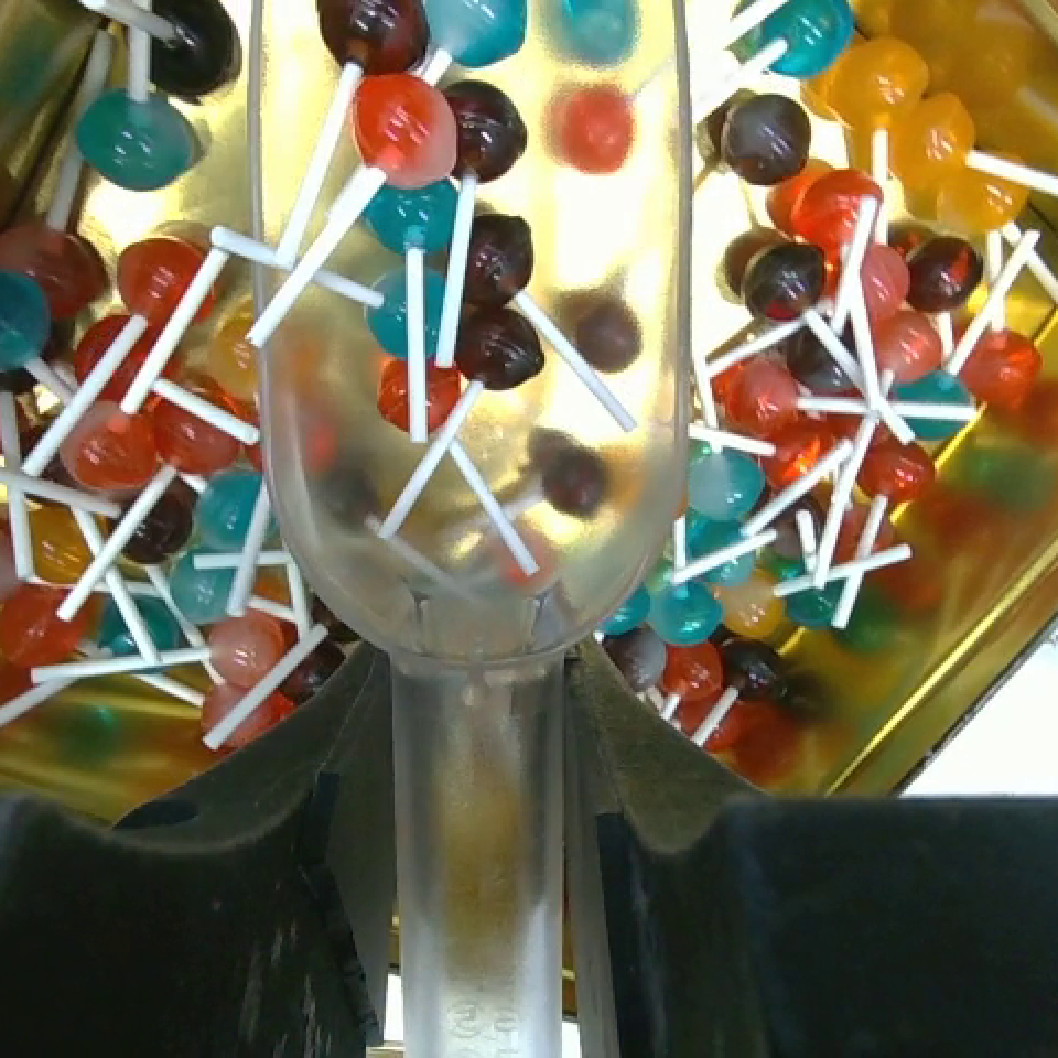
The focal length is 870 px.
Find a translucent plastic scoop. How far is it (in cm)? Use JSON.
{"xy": [477, 629], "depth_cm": 12.4}
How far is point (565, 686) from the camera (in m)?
0.120
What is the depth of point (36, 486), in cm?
13.2
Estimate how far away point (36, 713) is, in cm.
14.3
